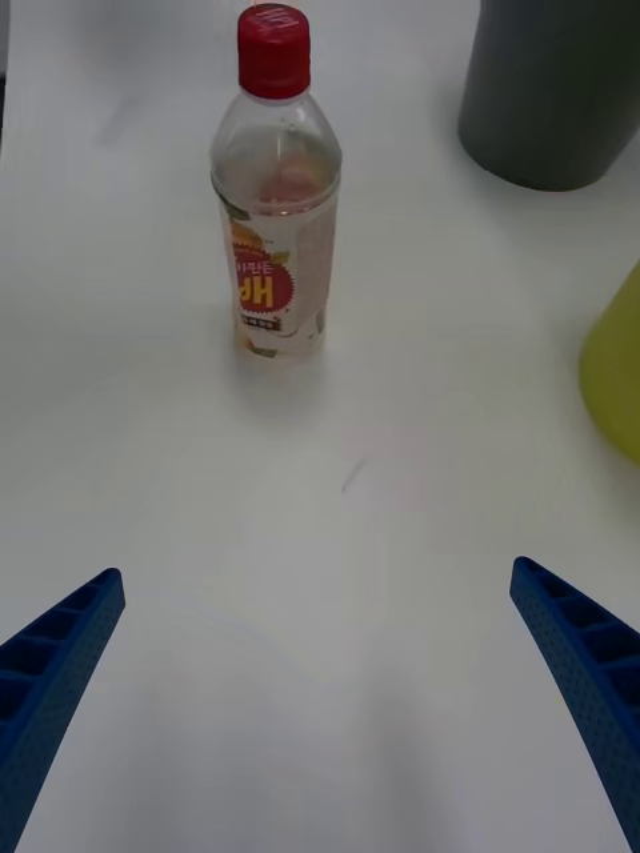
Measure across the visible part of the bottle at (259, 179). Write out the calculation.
Real size: about 6.3 cm
Edges: (212, 179), (339, 179)
Size in pixels = 339 - 212 = 127 px
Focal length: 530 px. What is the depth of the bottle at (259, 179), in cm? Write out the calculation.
Distance = focal length * real size / size in pixels = 530 * 6.3 / 127 = 26.3 cm
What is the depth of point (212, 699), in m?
0.282
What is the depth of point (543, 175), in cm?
46.6
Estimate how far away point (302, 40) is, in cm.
20.8
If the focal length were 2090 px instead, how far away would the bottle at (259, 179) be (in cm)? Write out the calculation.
Distance = focal length * real size / size in pixels = 2090 * 6.3 / 127 = 103.7 cm
